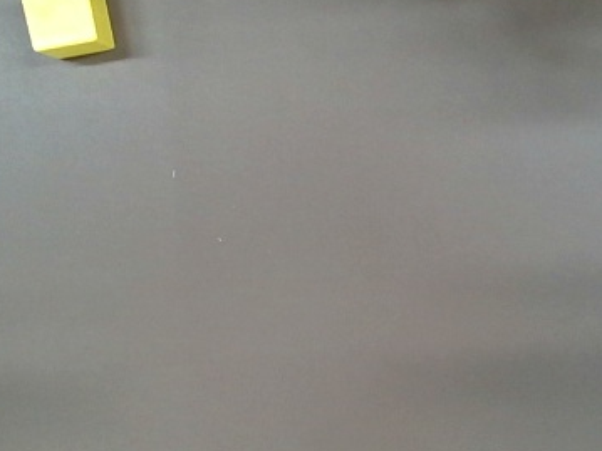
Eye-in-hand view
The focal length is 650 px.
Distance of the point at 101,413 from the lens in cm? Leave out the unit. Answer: 57.8
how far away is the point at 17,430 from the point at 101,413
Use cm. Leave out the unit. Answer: 8.0
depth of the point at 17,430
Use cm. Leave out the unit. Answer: 58.1
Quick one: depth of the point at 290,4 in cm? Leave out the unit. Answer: 52.8
